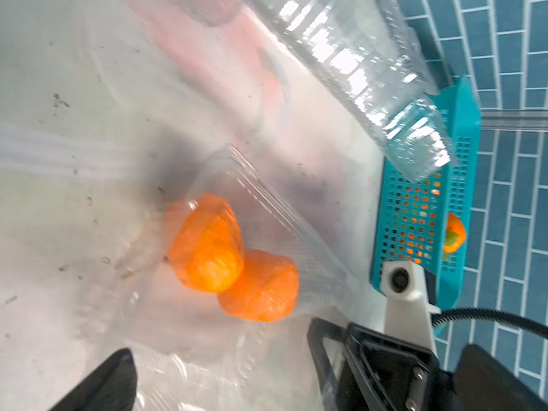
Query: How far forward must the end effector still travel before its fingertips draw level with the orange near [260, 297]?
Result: 84 millimeters
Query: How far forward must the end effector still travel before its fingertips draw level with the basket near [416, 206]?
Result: 338 millimeters
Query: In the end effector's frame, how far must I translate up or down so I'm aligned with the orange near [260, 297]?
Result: 75 millimeters down
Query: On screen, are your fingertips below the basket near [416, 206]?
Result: Yes
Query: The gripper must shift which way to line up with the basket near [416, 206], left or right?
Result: Right
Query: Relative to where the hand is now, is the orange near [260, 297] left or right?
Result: Left
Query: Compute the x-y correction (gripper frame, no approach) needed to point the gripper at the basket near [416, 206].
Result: 173 millimeters right, then 183 millimeters down
